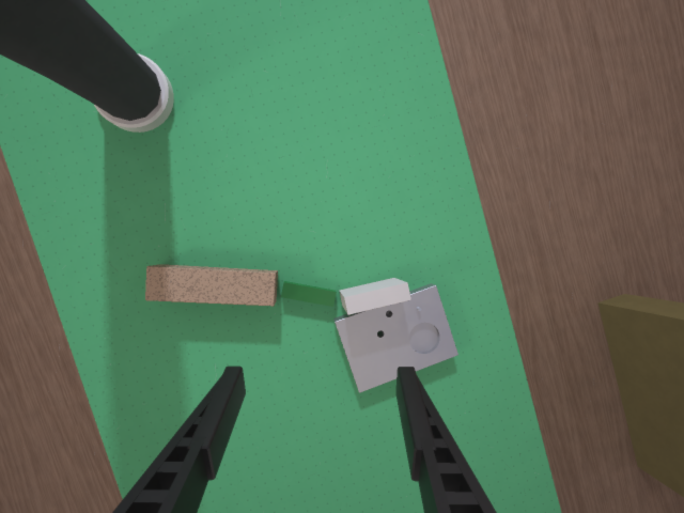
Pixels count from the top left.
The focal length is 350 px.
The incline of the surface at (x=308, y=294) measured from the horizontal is 0°.
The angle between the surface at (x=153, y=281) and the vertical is 90°.
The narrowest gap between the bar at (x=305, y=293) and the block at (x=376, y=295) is 0.5 cm.
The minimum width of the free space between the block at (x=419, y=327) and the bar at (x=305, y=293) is 1.8 cm.
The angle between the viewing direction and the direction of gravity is 6°.
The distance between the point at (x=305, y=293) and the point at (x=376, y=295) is 9.6 cm.
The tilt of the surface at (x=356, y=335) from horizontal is 0°.
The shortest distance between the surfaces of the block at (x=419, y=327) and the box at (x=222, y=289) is 8.0 cm.
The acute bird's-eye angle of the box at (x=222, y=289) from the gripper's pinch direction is 4°.
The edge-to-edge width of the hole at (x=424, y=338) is 4.3 cm.
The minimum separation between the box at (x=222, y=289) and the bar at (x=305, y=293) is 0.7 cm.
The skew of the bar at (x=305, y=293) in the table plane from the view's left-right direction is 11°.
